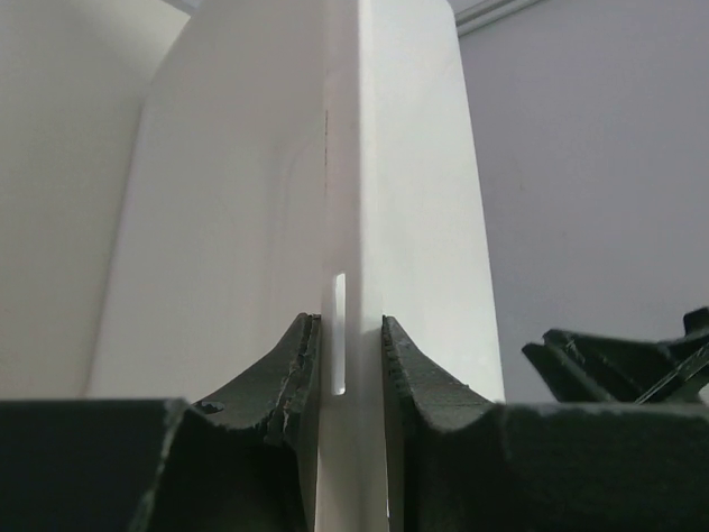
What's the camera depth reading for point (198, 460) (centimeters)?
Point (198, 460) has a depth from the camera of 4.0 cm.
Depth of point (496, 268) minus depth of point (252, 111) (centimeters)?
How much farther point (496, 268) is than point (252, 111) from the camera: 43.5 cm.
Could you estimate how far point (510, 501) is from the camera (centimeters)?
The distance from the camera to point (510, 501) comes out to 3.1 cm.
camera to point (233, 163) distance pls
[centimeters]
In camera coordinates, point (233, 163) has a depth of 30.2 cm.
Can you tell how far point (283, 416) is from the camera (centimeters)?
In camera coordinates, point (283, 416) has a depth of 6.8 cm.
